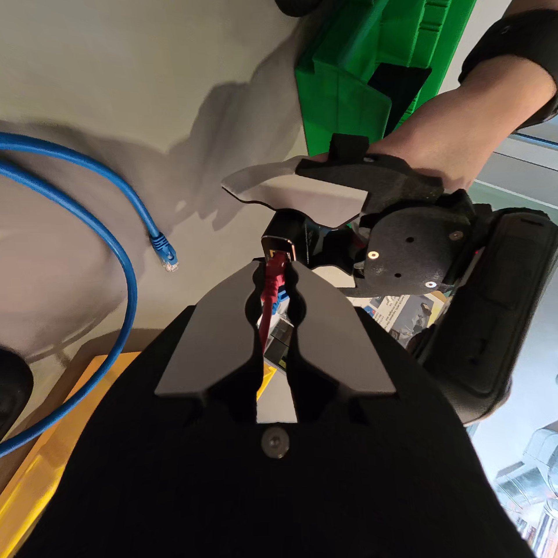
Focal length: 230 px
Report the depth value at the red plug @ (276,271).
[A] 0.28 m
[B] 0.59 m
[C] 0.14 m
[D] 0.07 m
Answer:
C
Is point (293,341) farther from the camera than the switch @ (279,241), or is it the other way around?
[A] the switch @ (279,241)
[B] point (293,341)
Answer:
A
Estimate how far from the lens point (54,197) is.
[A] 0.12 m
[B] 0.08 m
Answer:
A
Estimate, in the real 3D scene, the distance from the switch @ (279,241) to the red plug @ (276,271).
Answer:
0.02 m
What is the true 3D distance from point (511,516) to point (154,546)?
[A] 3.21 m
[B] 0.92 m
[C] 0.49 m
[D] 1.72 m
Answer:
A
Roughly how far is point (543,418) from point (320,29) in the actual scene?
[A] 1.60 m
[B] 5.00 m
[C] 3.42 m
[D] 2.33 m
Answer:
C
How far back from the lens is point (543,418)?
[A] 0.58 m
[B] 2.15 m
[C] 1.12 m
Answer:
B
